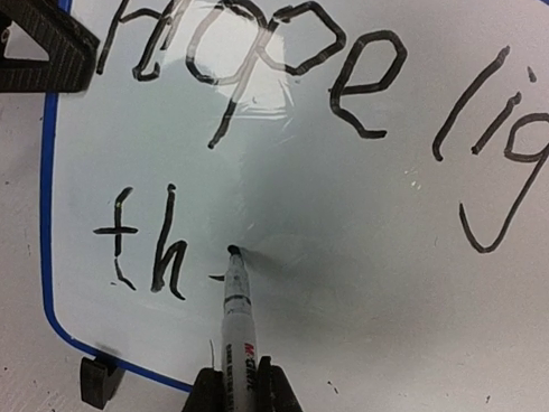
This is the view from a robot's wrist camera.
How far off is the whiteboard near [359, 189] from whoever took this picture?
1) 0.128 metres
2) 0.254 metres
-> 1
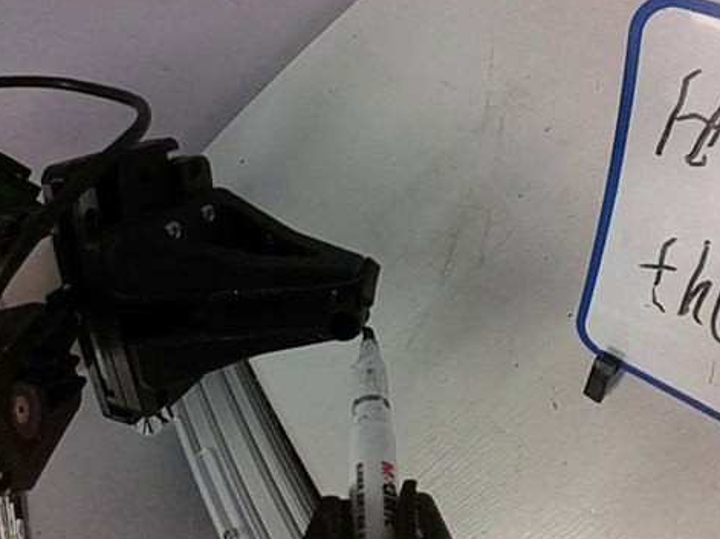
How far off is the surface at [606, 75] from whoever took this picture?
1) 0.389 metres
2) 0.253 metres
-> 1
